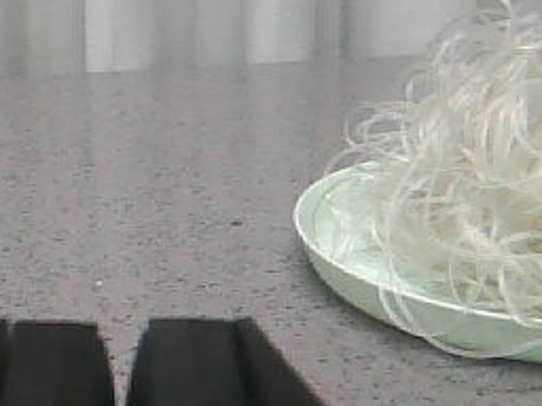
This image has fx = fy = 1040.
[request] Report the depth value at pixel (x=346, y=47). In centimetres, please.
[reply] approx. 85.2 centimetres
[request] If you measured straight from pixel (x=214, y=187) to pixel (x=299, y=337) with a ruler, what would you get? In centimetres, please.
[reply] approx. 16.8 centimetres
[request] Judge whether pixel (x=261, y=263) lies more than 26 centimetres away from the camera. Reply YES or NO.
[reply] YES
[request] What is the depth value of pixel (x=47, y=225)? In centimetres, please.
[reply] approx. 47.6 centimetres
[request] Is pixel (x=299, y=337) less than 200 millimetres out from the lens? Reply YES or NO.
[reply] NO
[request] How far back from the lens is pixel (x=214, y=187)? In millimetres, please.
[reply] approx. 530 millimetres
